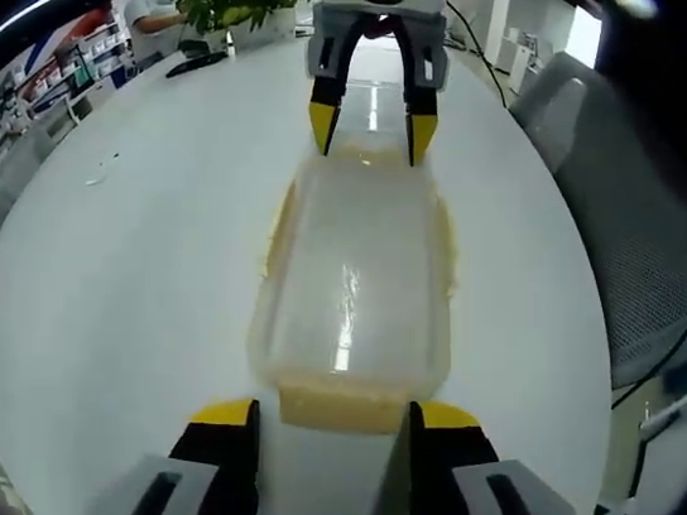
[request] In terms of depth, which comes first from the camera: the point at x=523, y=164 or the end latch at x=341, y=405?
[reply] The end latch at x=341, y=405 is closer.
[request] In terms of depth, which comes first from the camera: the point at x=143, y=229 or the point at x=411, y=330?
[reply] The point at x=411, y=330 is closer.
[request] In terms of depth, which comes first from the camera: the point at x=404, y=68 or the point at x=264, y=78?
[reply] The point at x=404, y=68 is closer.
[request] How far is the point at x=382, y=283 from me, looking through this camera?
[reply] Close to 16.1 centimeters.
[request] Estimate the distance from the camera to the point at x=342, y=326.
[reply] Depth: 14.6 centimeters.
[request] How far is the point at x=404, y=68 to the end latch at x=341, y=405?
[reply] Roughly 22.4 centimeters.
